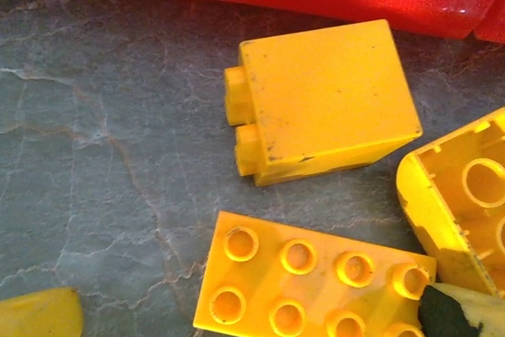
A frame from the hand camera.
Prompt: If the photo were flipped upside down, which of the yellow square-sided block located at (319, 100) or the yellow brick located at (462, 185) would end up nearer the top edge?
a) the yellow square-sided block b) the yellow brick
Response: b)

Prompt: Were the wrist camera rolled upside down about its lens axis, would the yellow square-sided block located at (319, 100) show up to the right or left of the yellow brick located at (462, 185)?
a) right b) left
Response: a)

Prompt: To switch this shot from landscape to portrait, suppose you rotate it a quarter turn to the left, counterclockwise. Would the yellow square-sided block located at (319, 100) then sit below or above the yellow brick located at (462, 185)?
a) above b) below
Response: b)

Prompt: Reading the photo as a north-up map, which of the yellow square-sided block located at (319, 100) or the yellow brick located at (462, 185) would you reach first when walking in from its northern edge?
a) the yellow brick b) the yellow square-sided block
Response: b)

